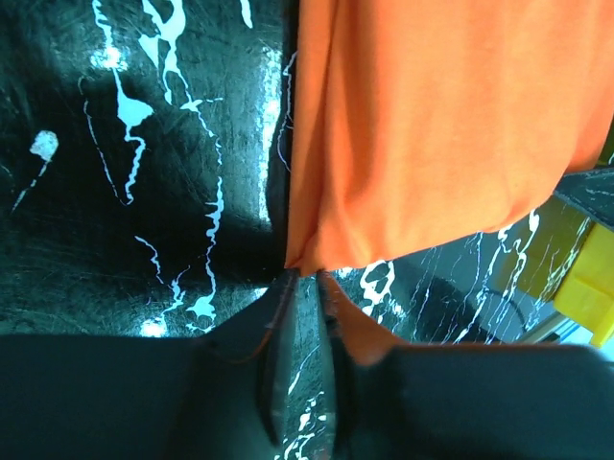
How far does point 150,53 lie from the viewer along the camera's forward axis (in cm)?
8.8

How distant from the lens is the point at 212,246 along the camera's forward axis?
0.406ft

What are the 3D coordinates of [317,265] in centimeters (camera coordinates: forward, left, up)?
(14.5, -0.3, -1.3)

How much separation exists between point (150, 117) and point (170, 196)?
2.3 cm

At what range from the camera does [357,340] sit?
0.079 m

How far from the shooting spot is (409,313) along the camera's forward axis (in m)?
0.232

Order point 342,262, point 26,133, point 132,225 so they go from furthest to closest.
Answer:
1. point 342,262
2. point 132,225
3. point 26,133

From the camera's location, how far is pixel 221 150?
0.362 ft

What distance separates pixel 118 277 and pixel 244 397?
6.8 cm

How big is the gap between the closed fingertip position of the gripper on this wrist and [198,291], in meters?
0.042

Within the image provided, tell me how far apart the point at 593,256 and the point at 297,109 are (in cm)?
42.2

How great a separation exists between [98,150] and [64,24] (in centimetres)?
2.7

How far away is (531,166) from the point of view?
0.644 feet

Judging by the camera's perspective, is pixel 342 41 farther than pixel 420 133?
No

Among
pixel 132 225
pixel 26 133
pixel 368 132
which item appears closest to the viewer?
pixel 26 133

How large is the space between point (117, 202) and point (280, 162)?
0.168 ft

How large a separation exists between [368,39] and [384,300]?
137mm

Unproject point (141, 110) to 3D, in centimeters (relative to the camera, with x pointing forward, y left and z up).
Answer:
(9.3, 4.2, 3.1)

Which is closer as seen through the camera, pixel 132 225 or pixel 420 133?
pixel 132 225

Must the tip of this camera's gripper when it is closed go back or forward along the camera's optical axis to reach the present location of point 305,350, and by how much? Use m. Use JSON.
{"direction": "forward", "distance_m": 0.034}

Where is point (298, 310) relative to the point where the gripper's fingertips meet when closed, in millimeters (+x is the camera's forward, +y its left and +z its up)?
(17, 2, -15)

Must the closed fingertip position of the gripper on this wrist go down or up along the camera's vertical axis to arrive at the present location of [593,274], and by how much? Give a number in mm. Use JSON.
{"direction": "down", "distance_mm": 25}

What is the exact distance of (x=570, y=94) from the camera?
0.630 feet

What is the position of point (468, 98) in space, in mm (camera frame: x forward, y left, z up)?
(146, -63, 53)

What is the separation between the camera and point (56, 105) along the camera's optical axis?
8.2 cm

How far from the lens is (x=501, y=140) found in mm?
168

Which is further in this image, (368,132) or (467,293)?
(467,293)
